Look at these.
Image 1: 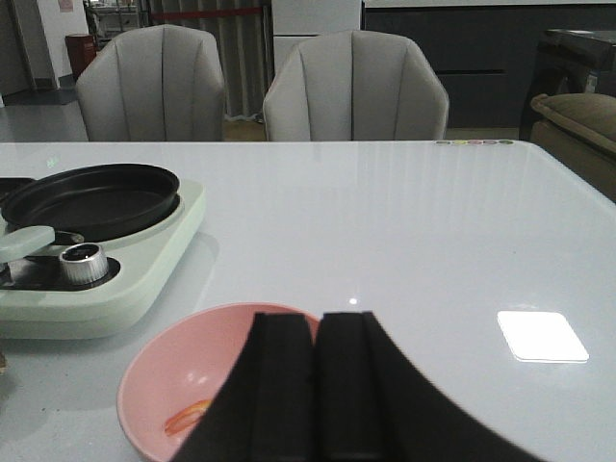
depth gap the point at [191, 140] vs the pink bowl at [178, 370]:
50.3 inches
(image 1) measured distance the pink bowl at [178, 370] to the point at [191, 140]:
53.6 inches
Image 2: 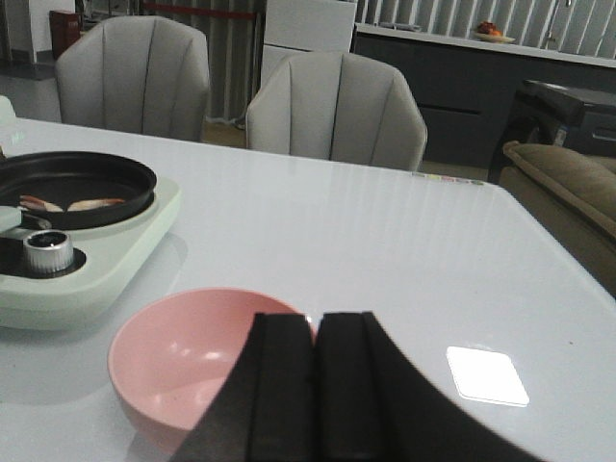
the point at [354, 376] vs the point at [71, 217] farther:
The point at [71, 217]
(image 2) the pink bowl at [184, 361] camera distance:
13.0 inches
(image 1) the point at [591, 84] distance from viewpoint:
64.1 inches
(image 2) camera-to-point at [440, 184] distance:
34.6 inches
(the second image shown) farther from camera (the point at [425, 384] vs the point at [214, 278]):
The point at [214, 278]
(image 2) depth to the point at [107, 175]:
21.4 inches
